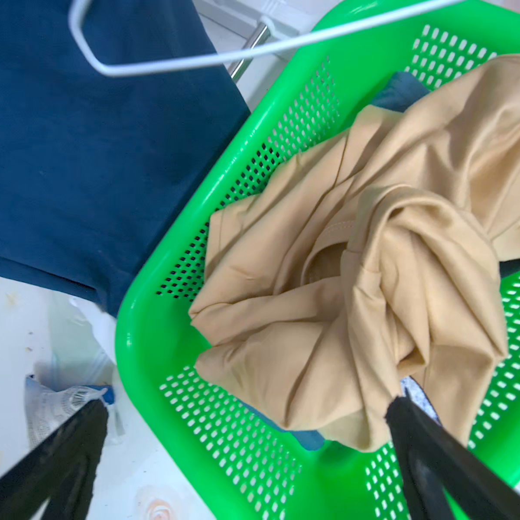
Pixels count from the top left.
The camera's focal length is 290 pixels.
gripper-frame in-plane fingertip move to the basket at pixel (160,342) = left: 82 mm, down: 99 mm
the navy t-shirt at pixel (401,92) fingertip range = 277 mm
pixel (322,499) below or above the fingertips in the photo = below
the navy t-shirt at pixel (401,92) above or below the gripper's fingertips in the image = above
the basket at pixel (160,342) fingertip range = 189 mm
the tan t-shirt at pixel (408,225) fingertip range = 110 mm
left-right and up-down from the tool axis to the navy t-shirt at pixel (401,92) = right: 132 mm, up: 89 mm
